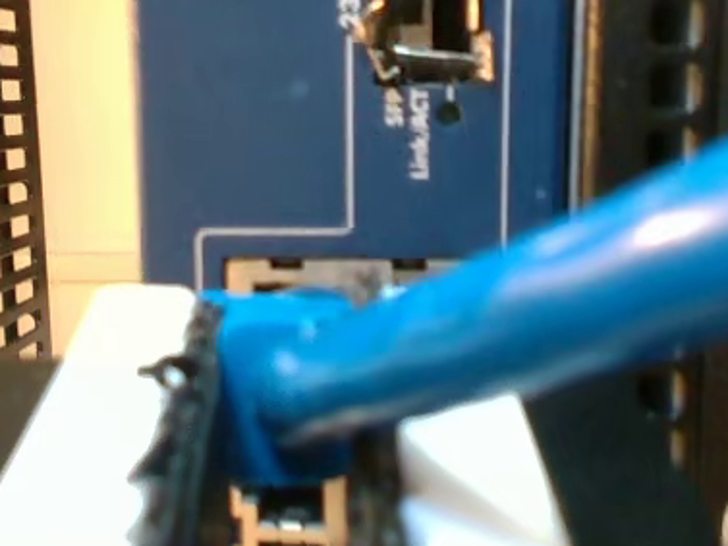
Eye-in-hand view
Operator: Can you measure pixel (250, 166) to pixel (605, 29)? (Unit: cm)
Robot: Around 4.0 cm, point to point.
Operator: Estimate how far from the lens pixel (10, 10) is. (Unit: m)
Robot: 0.556 m, roughly.
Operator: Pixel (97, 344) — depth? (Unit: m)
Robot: 0.097 m from the camera.
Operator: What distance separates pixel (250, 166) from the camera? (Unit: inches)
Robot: 5.1 in from the camera.
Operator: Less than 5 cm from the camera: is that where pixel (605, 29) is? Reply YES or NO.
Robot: NO
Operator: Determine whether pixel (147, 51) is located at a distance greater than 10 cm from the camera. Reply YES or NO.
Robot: YES
